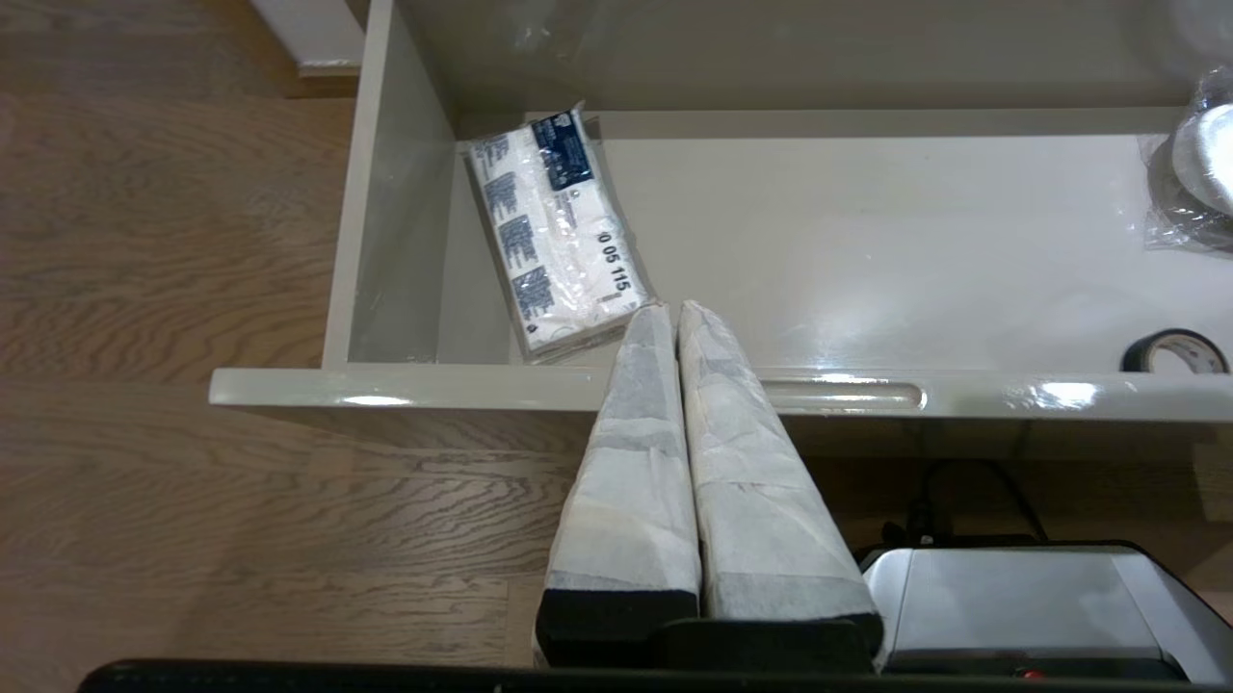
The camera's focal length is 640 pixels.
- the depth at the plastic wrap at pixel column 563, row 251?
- about 49.6 cm
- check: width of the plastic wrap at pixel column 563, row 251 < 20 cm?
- yes
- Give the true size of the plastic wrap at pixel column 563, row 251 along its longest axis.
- about 19.4 cm
